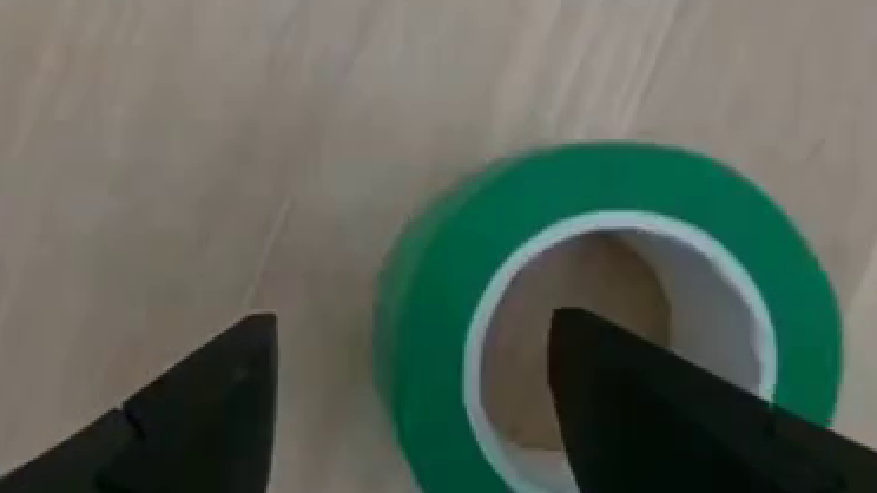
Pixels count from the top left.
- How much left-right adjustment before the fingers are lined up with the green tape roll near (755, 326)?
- right: 0.048 m
